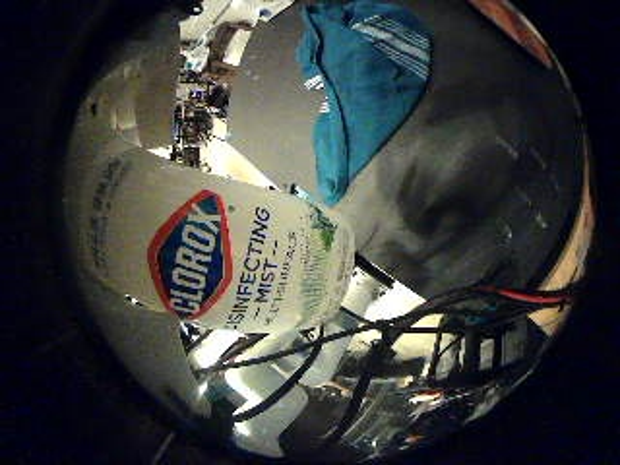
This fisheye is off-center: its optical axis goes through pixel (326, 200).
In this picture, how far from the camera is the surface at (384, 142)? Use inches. The distance between the lens and the surface at (384, 142) is 8.9 inches.
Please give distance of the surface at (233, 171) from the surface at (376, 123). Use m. Measured in 3D, the distance from the surface at (233, 171) to the surface at (376, 123) is 2.746 meters.
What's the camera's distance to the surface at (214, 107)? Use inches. Looking through the camera, the surface at (214, 107) is about 80.5 inches away.
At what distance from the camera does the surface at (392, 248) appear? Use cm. In camera coordinates, the surface at (392, 248) has a depth of 25.3 centimeters.
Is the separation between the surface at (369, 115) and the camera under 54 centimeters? yes
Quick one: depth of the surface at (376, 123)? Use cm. In camera coordinates, the surface at (376, 123) has a depth of 21.6 centimeters.
